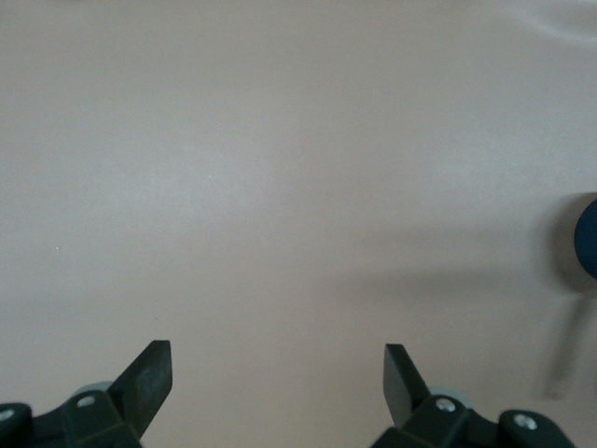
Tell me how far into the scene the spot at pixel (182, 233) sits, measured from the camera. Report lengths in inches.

23.9 inches

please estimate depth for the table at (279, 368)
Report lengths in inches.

24.3 inches

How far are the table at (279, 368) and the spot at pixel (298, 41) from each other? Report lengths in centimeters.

54.5 centimeters

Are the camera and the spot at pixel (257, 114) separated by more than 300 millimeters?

yes

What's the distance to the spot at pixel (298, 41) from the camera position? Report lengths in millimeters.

586 millimeters

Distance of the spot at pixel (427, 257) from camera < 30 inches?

yes

